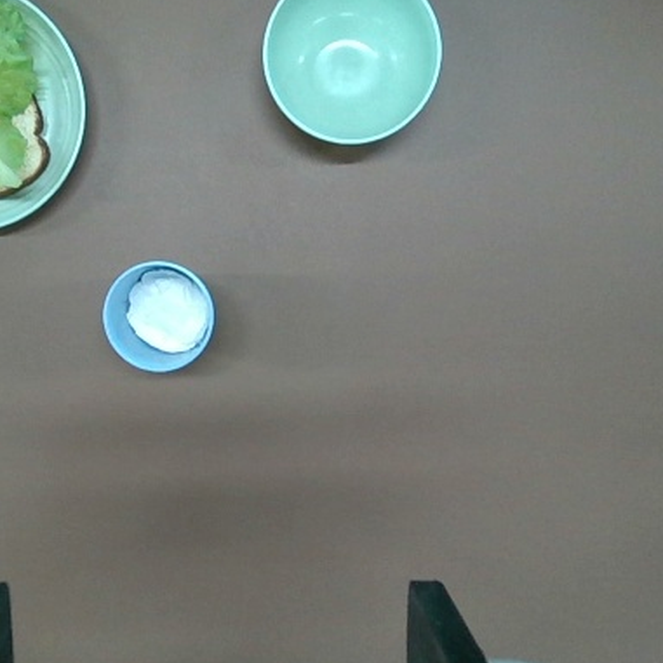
**How far is the white-filled blue cup displaced sideways from the gripper fingers?**
3.0 inches to the left, approximately.

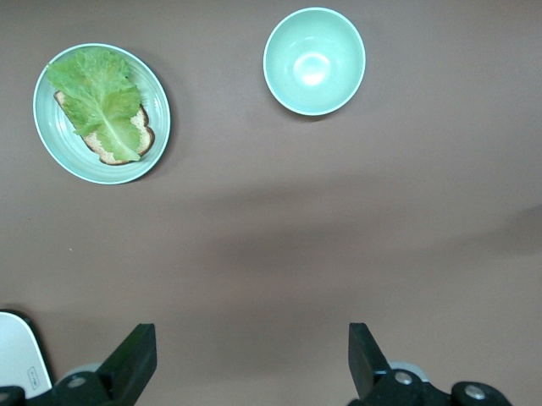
**How far is the green bowl located at (315, 50) displaced sideways from the gripper fingers?**
2.7 inches to the right, approximately.

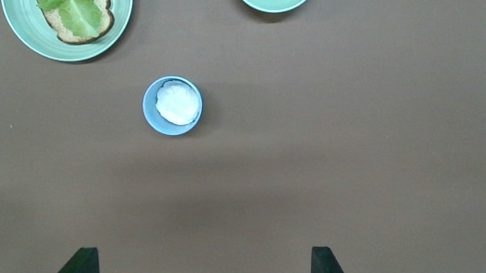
**How far is the white-filled blue cup displaced sideways from the gripper fingers?**
3.4 inches to the left, approximately.

